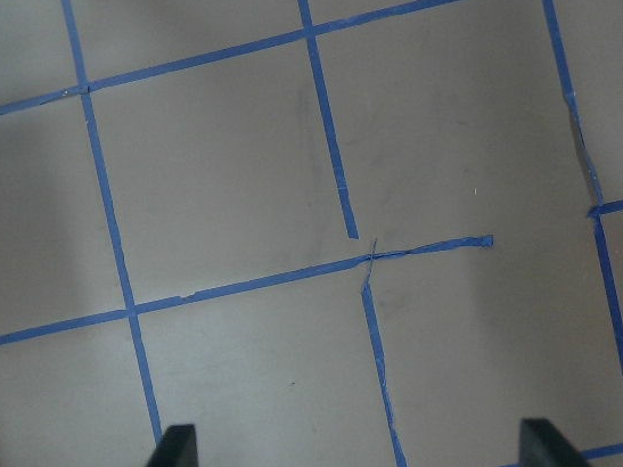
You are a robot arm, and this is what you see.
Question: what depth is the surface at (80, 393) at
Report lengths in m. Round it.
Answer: That's 0.56 metres.

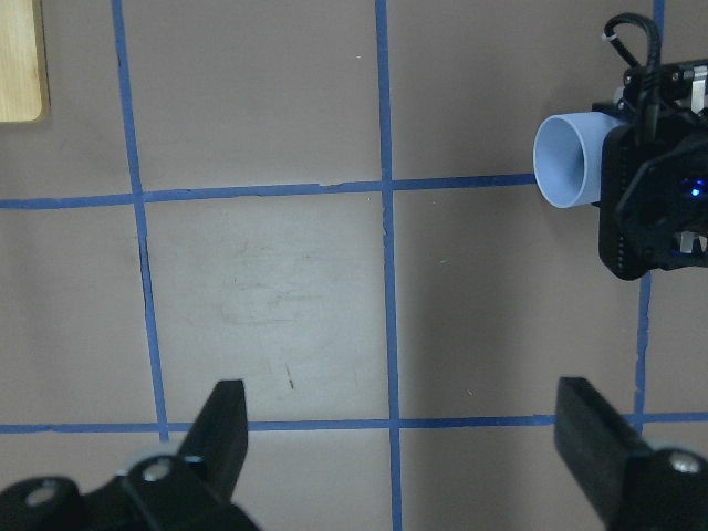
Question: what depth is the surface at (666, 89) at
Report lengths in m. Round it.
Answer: That's 0.33 metres.

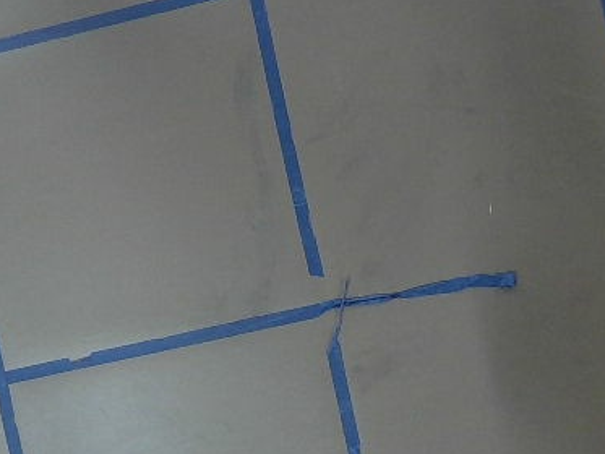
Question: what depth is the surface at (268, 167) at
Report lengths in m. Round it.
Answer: That's 0.55 metres.

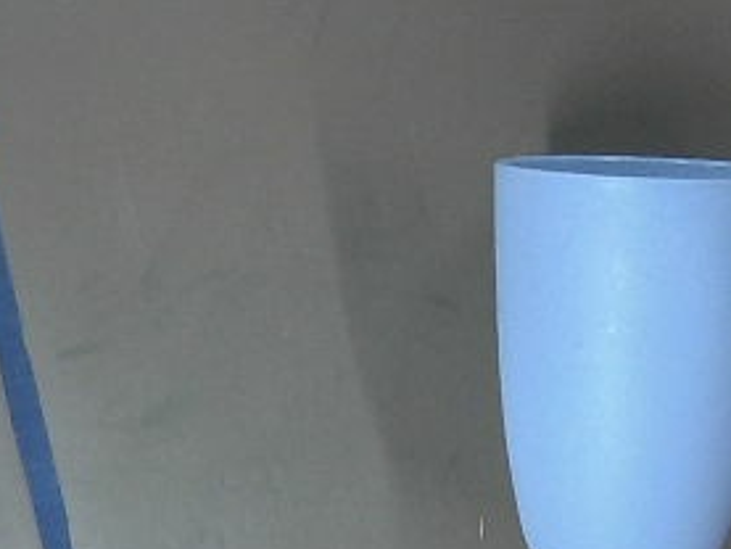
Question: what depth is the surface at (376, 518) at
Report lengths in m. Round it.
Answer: That's 0.37 metres.

